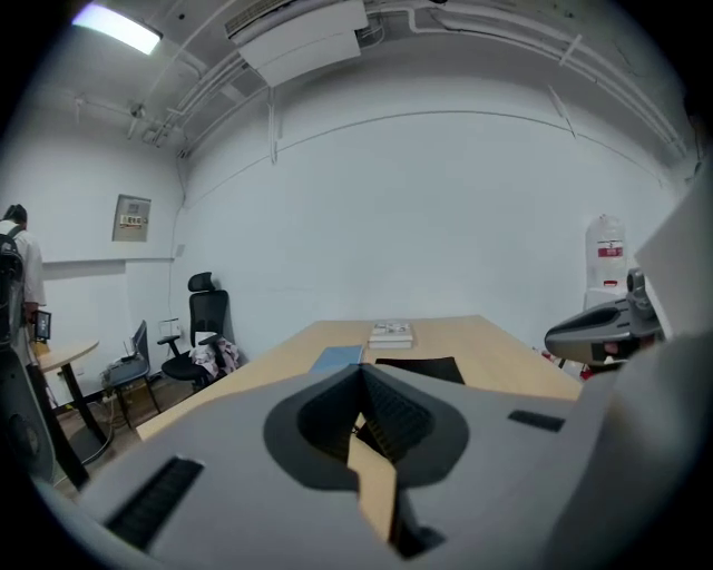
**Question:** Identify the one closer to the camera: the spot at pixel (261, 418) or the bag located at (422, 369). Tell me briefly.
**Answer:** The nearer one is the spot at pixel (261, 418).

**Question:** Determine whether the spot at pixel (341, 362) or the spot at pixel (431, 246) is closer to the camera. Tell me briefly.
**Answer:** the spot at pixel (341, 362)

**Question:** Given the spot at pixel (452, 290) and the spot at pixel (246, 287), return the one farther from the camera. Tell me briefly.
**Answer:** It's the spot at pixel (246, 287).

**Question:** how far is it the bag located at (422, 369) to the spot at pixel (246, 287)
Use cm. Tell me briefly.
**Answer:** It comes to 140.2 cm.

